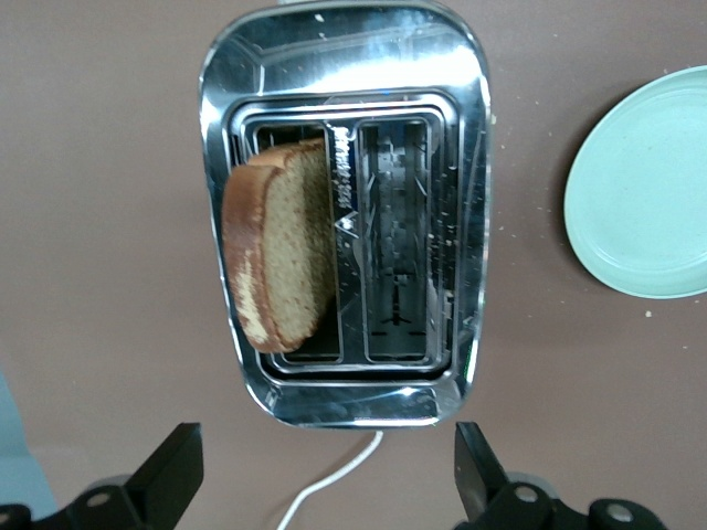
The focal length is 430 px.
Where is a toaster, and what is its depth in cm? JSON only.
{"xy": [383, 80], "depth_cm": 20.4}
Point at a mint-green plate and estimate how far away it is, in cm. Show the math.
Pixel: (636, 184)
Edges: (635, 92), (635, 295)
Apparent size = 295 − 92 = 203 px
Actual size ≈ 18.2 cm
Depth = focal length × actual size / apparent size = 430 × 18.2 / 203 = 38.6 cm
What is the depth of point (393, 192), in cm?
24.3
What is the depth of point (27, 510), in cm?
9.8
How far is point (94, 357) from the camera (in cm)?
49.1
